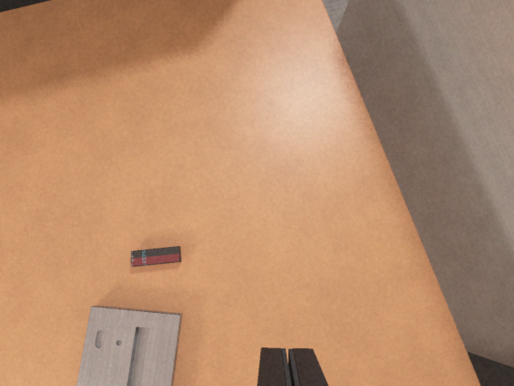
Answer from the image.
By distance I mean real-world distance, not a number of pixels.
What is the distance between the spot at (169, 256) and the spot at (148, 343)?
about 96 mm
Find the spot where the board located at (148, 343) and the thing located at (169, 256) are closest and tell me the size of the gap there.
about 46 mm
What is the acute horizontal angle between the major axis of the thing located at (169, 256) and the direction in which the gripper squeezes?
about 7 degrees
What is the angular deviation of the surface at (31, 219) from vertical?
about 90 degrees
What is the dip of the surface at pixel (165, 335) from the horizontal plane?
about 0 degrees
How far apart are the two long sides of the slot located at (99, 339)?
about 9 mm
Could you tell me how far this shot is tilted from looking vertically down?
about 13 degrees
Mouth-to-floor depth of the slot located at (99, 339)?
about 3 mm
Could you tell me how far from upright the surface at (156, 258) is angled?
about 90 degrees
